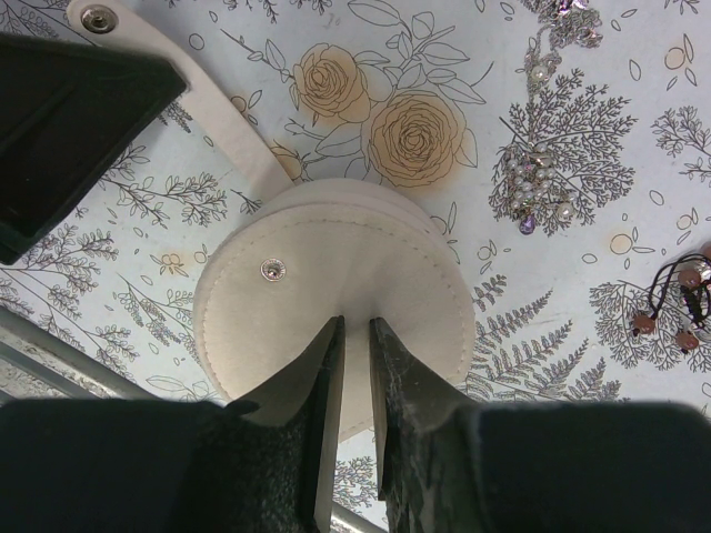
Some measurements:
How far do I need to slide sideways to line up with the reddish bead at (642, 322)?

right: 12.5 cm

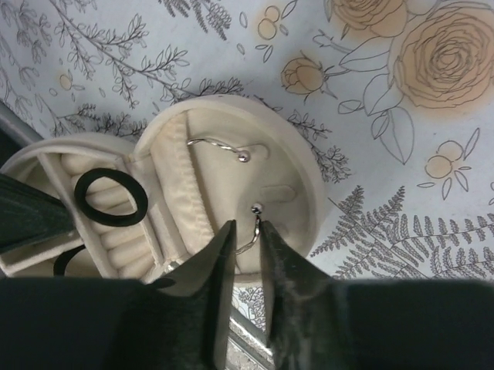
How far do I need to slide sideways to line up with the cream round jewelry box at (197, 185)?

left: 2.5 cm

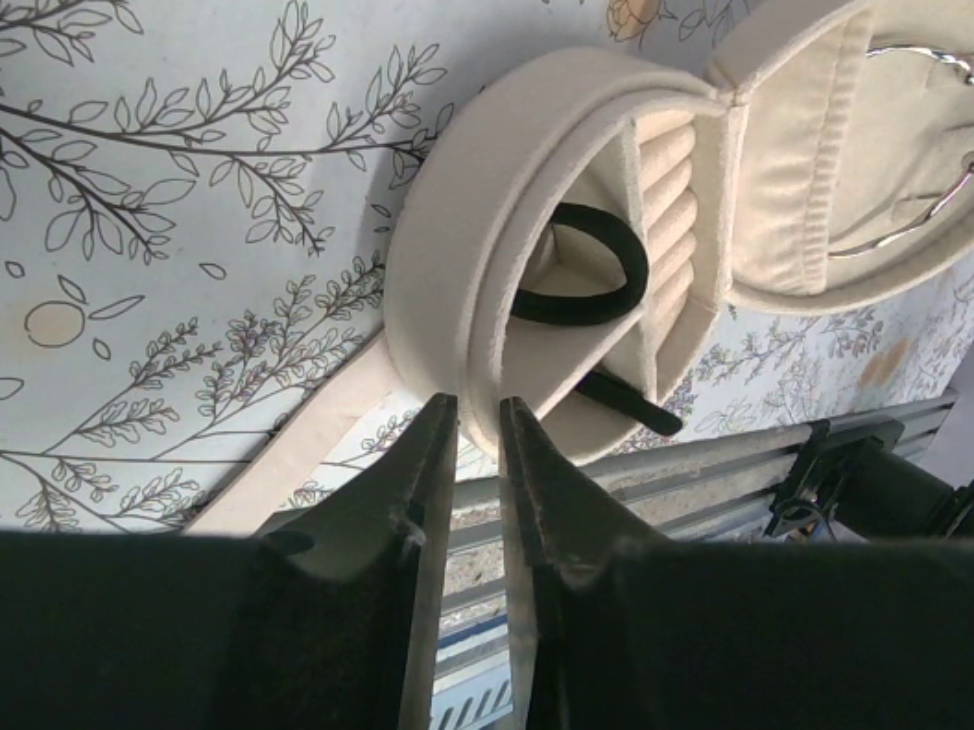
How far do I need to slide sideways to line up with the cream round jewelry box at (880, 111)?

right: 10.4 cm

